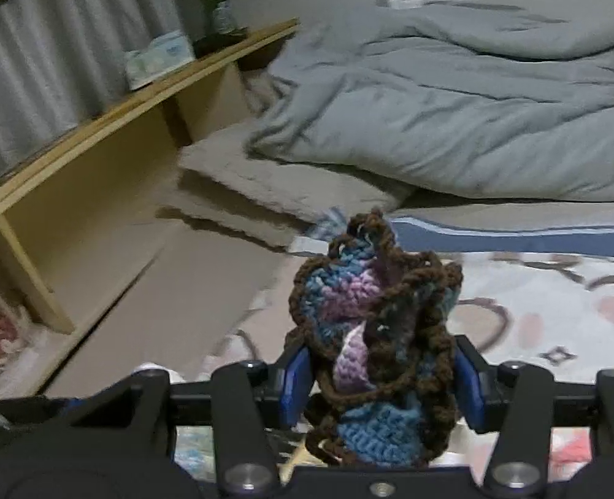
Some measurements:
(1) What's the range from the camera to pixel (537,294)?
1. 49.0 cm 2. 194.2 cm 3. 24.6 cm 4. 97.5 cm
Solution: 1
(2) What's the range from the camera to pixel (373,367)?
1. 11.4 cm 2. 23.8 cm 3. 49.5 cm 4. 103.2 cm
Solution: 1
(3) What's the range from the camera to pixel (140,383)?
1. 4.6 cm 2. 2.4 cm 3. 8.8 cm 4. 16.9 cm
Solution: 3
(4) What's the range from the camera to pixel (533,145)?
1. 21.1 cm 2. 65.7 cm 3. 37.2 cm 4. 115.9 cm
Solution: 2
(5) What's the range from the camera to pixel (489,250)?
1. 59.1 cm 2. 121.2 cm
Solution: 1
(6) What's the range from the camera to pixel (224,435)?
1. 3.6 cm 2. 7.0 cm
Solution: 2
